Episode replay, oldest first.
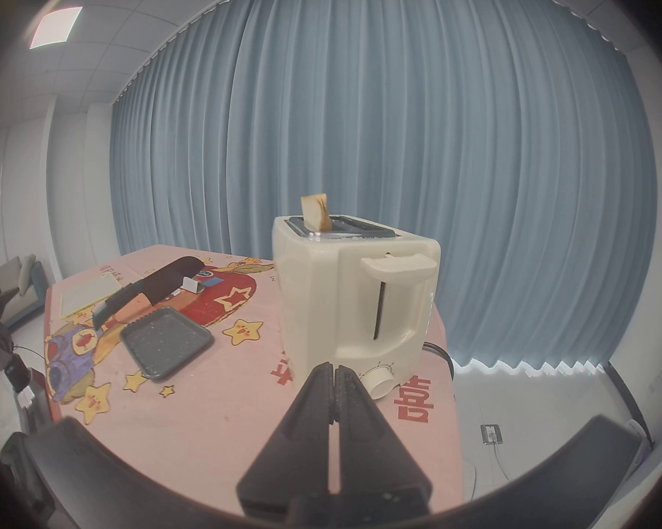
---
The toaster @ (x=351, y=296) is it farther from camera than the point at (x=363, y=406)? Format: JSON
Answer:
{"value": true}
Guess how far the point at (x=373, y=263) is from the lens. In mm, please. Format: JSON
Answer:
{"value_mm": 112}
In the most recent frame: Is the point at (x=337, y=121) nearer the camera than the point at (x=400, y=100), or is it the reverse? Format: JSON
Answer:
{"value": "point at (x=400, y=100)"}
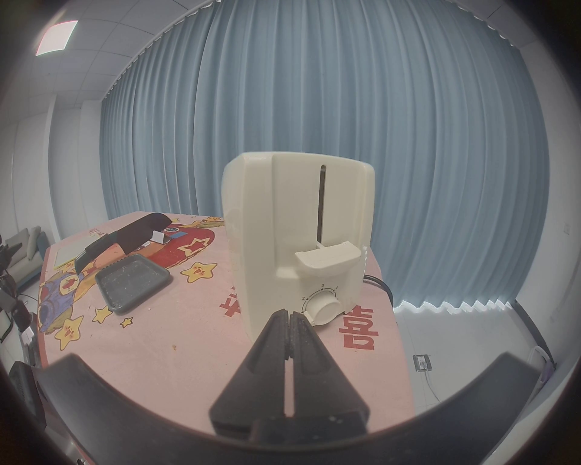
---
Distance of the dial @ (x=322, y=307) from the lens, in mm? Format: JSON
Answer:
{"value_mm": 116}
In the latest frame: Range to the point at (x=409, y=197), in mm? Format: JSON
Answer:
{"value_mm": 767}
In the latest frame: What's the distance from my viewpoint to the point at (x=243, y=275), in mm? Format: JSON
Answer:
{"value_mm": 105}
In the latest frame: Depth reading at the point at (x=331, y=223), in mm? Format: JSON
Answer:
{"value_mm": 116}
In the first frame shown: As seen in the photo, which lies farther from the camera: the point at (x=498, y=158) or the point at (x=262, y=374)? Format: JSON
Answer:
{"value": "point at (x=498, y=158)"}
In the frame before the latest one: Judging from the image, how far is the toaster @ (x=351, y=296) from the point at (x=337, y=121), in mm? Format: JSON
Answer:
{"value_mm": 999}
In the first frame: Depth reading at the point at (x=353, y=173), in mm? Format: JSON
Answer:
{"value_mm": 865}
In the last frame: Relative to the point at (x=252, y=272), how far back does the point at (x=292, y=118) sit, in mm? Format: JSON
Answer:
{"value_mm": 686}
